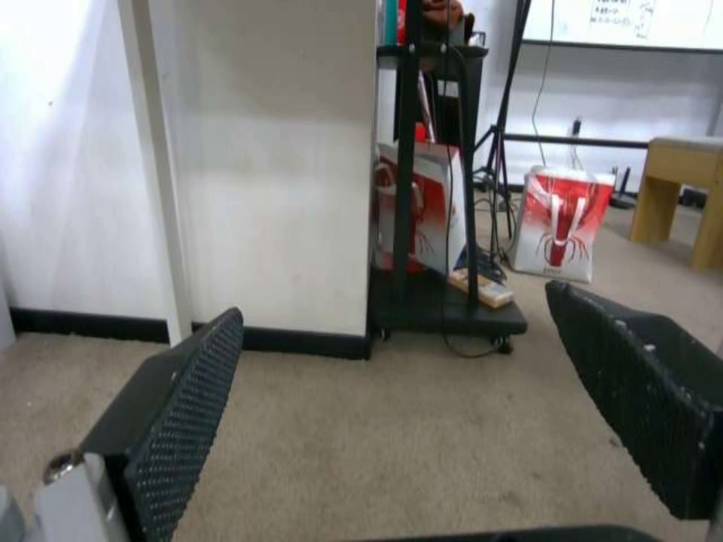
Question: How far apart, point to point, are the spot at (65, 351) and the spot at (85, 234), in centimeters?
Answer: About 22.8 centimeters apart.

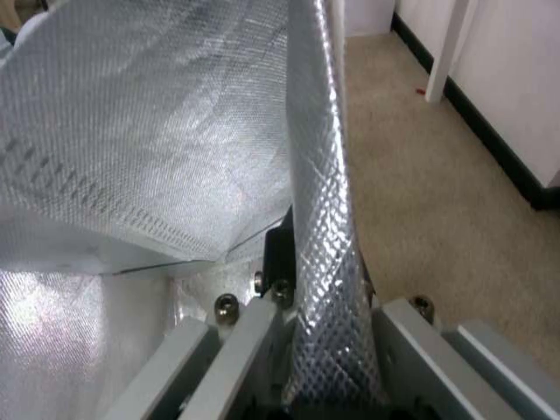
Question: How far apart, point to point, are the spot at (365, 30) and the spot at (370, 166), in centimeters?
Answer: About 71.7 centimeters apart.

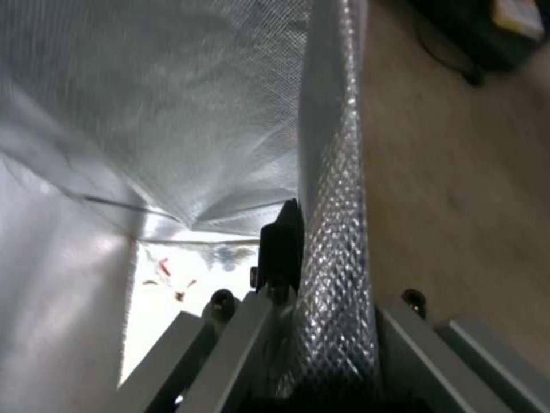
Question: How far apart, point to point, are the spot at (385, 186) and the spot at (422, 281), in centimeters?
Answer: About 13.7 centimeters apart.

